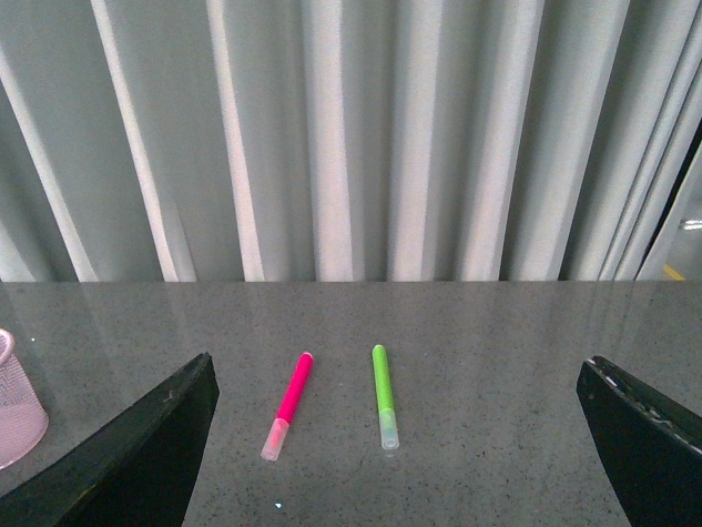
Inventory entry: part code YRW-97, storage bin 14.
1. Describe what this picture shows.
A pink marker and a green marker lie on a dark grey speckled surface between two black gripper fingers, with a pink mesh container at the left edge and a pale curtain behind.
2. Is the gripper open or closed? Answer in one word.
Open
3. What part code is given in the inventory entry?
The part code is YRW-97.
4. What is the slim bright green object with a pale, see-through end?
It looks like a green marker or pen.
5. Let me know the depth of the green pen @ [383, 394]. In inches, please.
17.6 in
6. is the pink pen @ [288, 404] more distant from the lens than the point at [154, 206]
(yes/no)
No
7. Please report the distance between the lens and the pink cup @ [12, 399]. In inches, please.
15.1 in
